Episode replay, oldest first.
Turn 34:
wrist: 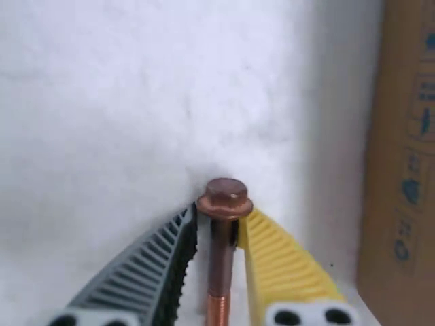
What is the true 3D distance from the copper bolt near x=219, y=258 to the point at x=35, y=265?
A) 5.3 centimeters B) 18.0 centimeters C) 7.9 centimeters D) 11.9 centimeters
C
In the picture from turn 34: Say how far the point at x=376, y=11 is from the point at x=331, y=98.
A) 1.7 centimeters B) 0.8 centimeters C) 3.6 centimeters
C
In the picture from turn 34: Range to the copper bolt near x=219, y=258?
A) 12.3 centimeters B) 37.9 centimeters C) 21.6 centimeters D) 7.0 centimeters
A
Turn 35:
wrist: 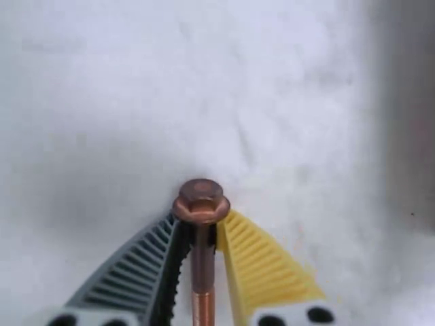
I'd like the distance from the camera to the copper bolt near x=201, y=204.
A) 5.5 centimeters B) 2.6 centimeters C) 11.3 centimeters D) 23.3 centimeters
C
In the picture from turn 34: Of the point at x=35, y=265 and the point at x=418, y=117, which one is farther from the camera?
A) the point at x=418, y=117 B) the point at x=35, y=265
B
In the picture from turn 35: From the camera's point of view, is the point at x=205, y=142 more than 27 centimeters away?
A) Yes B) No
B
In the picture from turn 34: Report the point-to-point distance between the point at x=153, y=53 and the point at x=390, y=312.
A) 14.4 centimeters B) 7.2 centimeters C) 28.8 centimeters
A
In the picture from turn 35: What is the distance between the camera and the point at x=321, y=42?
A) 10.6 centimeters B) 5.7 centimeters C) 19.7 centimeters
A
